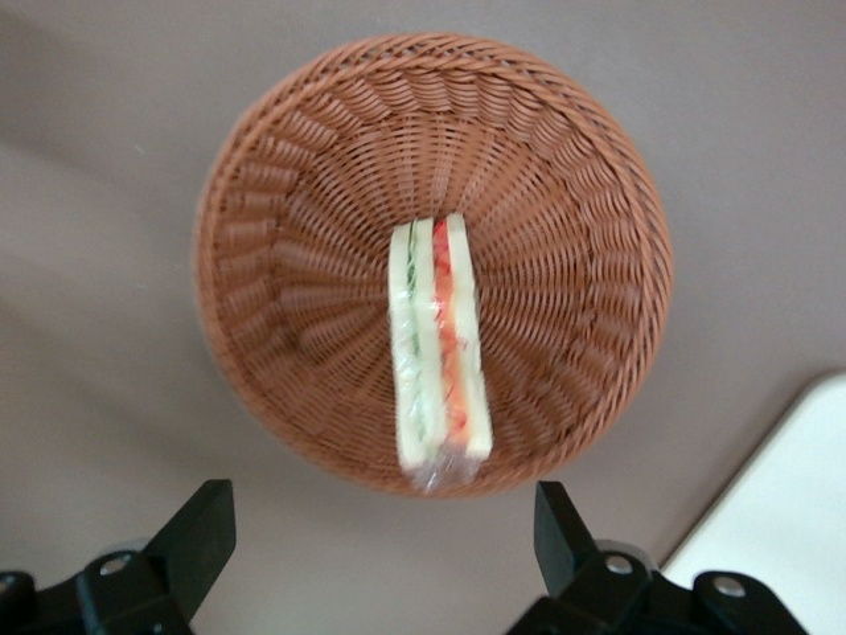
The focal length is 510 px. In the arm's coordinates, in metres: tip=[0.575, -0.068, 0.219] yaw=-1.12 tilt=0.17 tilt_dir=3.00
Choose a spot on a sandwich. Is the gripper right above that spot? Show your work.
Sandwich: pixel (439, 355)
Where the gripper would land: (424, 350)
Gap right in the picture ~ 0.008 m
Gap up in the picture ~ -0.002 m
Picture right, in the arm's axes = (cos(yaw), sin(yaw)) = (cos(-1.12), sin(-1.12)) = (0.436, -0.900)
Picture up, in the arm's axes = (-sin(yaw), cos(yaw)) = (0.900, 0.436)
Move = gap right * picture right + gap up * picture up = 0.008 * (0.436, -0.900) + (-0.002) * (0.900, 0.436) = (0.002, -0.008) m
Target = tip + move = (0.575, -0.068) + (0.002, -0.008) = (0.577, -0.076) m
Length of the move = sqrt(0.002**2 + (-0.008)**2) = 0.008 m
Lined up (within 0.02 m)? 0.008 < 0.02, so yes
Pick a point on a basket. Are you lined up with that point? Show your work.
Basket: pixel (266, 265)
Where the gripper would land: (424, 350)
Gap right in the picture ~ -0.116 m
Gap up in the picture ~ 0.033 m
Picture right, in the arm's axes = (cos(yaw), sin(yaw)) = (cos(-1.12), sin(-1.12)) = (0.436, -0.900)
Picture up, in the arm's axes = (-sin(yaw), cos(yaw)) = (0.900, 0.436)
Move = gap right * picture right + gap up * picture up = -0.116 * (0.436, -0.900) + 0.033 * (0.900, 0.436) = (-0.021, 0.119) m
Target = tip + move = (0.575, -0.068) + (-0.021, 0.119) = (0.554, 0.051) m
Length of the move = sqrt((-0.021)**2 + 0.119**2) = 0.121 m
Lined up (within 0.02 m)? 0.121 >= 0.02, so no
